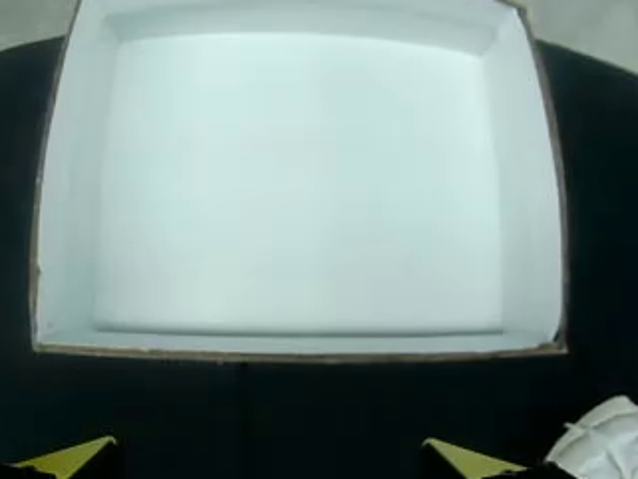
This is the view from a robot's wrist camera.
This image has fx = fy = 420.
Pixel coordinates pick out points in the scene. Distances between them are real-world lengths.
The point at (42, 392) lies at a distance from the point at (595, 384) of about 0.570m.
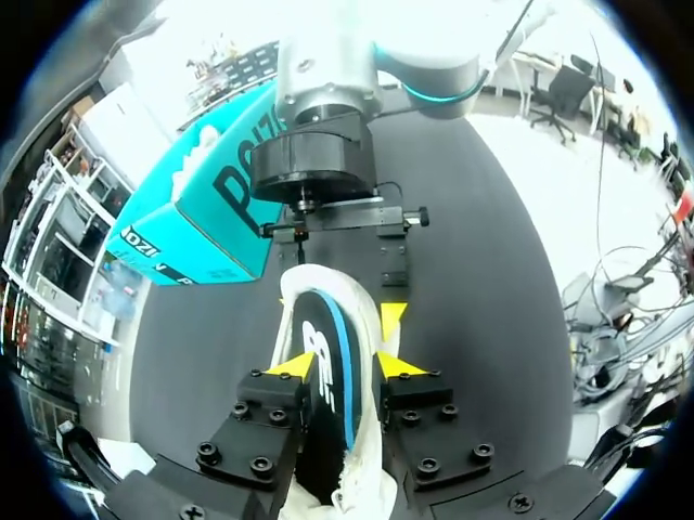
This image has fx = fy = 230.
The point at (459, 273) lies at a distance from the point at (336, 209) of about 0.153m.
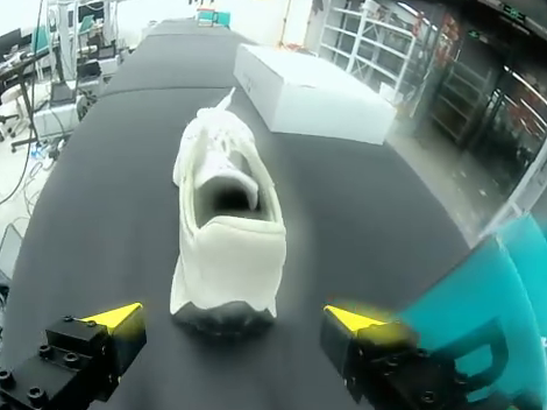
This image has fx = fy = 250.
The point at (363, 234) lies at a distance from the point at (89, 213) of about 0.343m.
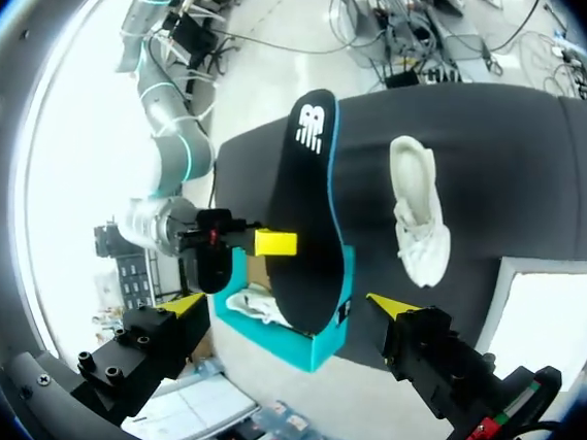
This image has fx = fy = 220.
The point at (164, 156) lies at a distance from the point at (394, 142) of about 0.390m.
